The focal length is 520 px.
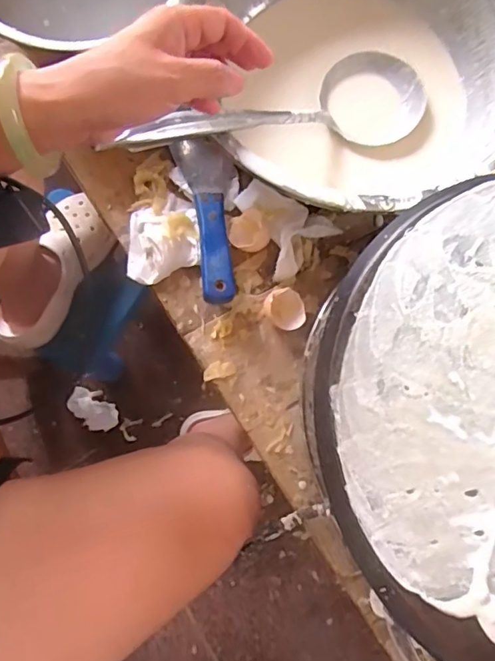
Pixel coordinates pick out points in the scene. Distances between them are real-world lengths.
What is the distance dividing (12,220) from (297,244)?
303 millimetres

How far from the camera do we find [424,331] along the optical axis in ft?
1.252

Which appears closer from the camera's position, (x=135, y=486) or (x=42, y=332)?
(x=135, y=486)

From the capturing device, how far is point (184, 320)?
0.536 meters

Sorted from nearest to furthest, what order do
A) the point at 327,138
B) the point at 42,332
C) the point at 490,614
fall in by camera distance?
the point at 490,614 → the point at 327,138 → the point at 42,332

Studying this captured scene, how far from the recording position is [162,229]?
20.53 inches

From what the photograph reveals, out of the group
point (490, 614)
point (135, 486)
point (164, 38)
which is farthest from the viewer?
point (135, 486)

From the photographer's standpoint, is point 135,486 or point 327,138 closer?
point 135,486

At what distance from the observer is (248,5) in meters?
0.588

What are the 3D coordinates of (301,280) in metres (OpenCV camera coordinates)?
(0.057, -0.054, 0.546)

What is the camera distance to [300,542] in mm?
955

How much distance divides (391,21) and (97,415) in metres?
0.781

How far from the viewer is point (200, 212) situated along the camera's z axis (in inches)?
20.79

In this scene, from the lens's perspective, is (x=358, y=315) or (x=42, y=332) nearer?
(x=358, y=315)

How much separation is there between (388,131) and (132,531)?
0.473 m

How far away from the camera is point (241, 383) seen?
0.527m

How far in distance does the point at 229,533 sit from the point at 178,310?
216mm

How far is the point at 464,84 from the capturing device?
57.3 cm

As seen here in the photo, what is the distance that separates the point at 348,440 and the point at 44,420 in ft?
2.461

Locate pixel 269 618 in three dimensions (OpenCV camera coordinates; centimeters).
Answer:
(3.6, 48.5, 93.2)

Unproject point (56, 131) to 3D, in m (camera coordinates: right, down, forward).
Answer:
(-0.109, -0.114, 0.287)

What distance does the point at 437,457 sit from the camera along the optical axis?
36.7cm

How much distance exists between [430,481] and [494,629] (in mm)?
94
